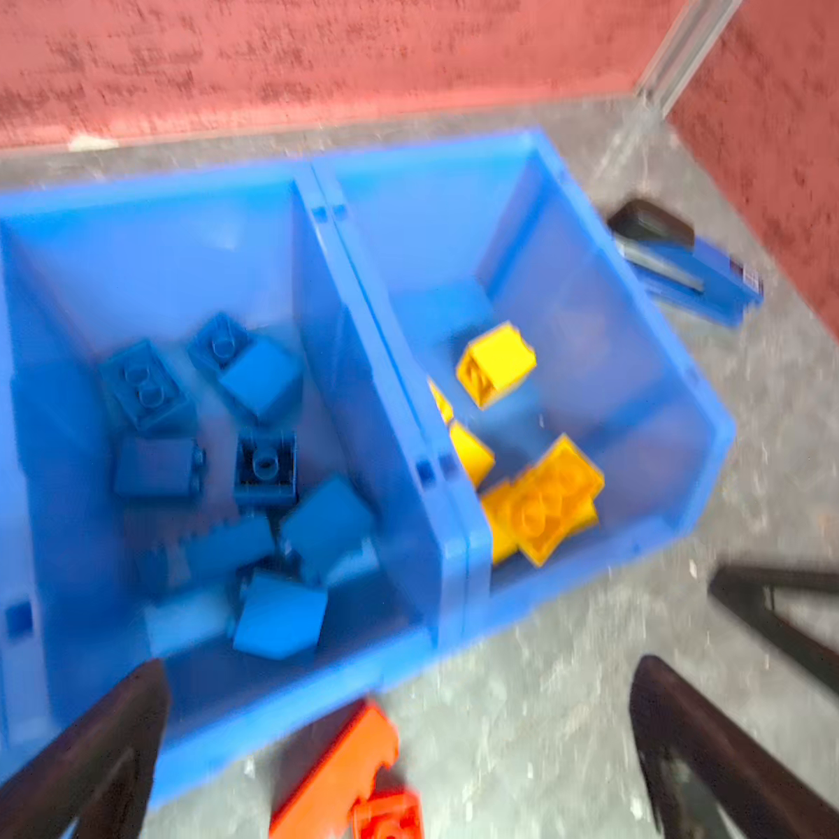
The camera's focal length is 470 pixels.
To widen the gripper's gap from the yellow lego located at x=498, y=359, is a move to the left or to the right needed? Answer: left
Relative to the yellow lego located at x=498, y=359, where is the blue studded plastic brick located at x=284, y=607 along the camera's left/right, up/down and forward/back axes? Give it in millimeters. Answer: left: 123 mm / down: 123 mm / back: 83 mm
